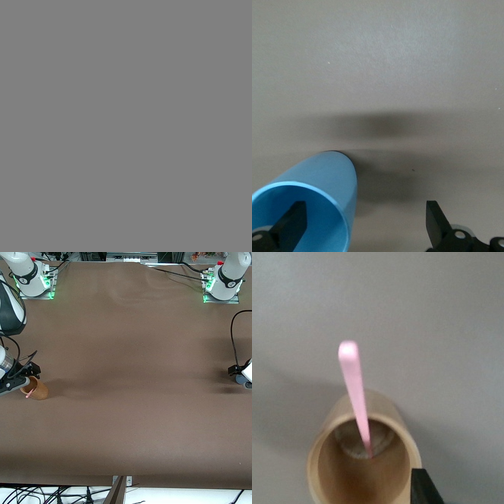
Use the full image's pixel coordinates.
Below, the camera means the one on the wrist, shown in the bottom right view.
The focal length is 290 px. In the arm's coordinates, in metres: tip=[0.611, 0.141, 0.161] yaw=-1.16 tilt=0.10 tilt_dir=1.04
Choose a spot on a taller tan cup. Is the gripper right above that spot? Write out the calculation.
Taller tan cup: at (363, 482)
Spot straight below the gripper: (345, 418)
Offset right in the picture ≈ 0.018 m
Offset up in the picture ≈ -0.047 m
Picture right, in the arm's axes = (cos(yaw), sin(yaw)) = (cos(-1.16), sin(-1.16)) = (0.399, -0.917)
Picture up, in the arm's axes = (-sin(yaw), cos(yaw)) = (0.917, 0.399)
Move = offset right × picture right + offset up × picture up = 0.018 × (0.399, -0.917) + (-0.047) × (0.917, 0.399) = (-0.036, -0.035) m
New position = tip + move = (0.611, 0.141) + (-0.036, -0.035) = (0.575, 0.106) m
Distance to move = √((-0.036)² + (-0.035)²) = 0.050 m
Lined up (within 0.02 m)? 0.050 ≥ 0.02, so no
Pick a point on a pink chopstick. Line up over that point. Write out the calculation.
Pink chopstick: at (354, 391)
Spot straight below the gripper: (345, 418)
Offset right in the picture ≈ 0.013 m
Offset up in the picture ≈ 0.042 m
Picture right, in the arm's axes = (cos(yaw), sin(yaw)) = (cos(-1.16), sin(-1.16)) = (0.399, -0.917)
Picture up, in the arm's axes = (-sin(yaw), cos(yaw)) = (0.917, 0.399)
Move = offset right × picture right + offset up × picture up = 0.013 × (0.399, -0.917) + 0.042 × (0.917, 0.399) = (0.044, 0.005) m
New position = tip + move = (0.611, 0.141) + (0.044, 0.005) = (0.655, 0.146) m
Distance to move = √(0.044² + 0.005²) = 0.044 m
Lined up before the move (within 0.02 m)? 0.044 ≥ 0.02, so no
